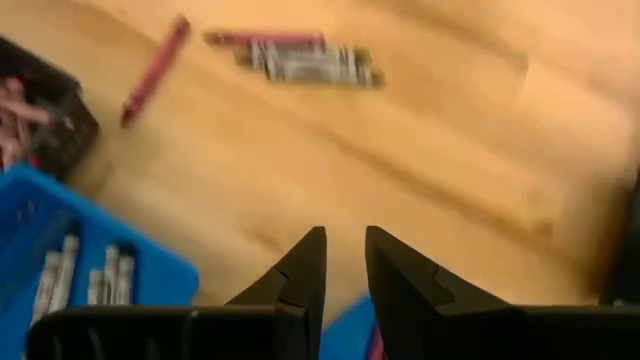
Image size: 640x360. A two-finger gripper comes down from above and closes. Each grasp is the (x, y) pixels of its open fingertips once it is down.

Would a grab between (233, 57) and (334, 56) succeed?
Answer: No

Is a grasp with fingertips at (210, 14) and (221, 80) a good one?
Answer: No

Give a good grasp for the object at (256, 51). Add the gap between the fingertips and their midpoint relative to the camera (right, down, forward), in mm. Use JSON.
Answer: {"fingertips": [[274, 18], [325, 99]], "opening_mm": 78, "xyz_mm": [-15, -93, 246]}

